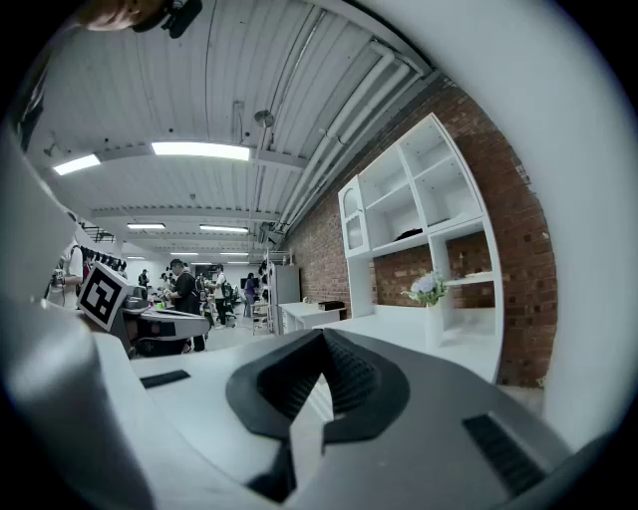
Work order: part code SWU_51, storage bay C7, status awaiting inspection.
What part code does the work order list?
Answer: The part code is SWU_51.
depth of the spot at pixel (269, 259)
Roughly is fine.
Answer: 330 cm
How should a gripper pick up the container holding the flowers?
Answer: Grip its body gently and keep it upright.
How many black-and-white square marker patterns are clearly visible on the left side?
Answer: There is one.
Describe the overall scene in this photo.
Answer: A wide fisheye view shows a large indoor workspace with a white ribbed ceiling, strip lights and exposed pipes. A white shelving unit stands against a brick wall on the right, and several people are busy in the background on the left. The dark jaws of a gripper fill the lower middle of the view.
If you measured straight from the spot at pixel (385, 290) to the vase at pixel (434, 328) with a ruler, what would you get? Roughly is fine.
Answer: 76 cm
